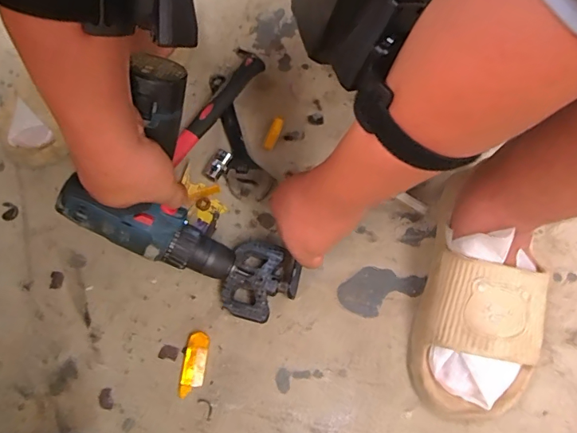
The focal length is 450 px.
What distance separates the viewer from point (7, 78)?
646 mm

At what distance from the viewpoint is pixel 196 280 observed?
1.684 feet

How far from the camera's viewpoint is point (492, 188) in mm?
401

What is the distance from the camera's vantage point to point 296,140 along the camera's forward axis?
1.952 feet

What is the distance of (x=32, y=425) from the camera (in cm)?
45.6

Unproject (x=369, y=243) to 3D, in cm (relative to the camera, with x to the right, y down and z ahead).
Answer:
(9.6, 3.3, 52.9)

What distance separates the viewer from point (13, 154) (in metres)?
0.565

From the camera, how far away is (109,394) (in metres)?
0.464

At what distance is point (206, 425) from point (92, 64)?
0.357 metres

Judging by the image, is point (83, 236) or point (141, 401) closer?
point (141, 401)

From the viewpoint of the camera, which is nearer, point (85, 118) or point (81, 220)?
point (85, 118)

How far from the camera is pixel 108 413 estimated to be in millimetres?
457

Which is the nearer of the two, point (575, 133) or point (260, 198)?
point (575, 133)

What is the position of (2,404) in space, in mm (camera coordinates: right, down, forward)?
(-297, 196, 464)

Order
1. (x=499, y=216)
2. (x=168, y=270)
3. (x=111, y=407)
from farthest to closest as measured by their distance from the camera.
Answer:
(x=168, y=270), (x=111, y=407), (x=499, y=216)

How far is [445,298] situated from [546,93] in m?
0.288

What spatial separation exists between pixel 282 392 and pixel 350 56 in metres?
0.412

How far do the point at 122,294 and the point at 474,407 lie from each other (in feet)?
1.285

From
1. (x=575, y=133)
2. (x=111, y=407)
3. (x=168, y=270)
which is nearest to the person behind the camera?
(x=575, y=133)

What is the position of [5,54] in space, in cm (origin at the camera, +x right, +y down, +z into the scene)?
(-42.2, -24.2, 66.6)

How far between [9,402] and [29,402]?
0.020 m

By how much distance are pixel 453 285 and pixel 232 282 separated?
0.232 m

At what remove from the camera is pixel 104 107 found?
29.2cm
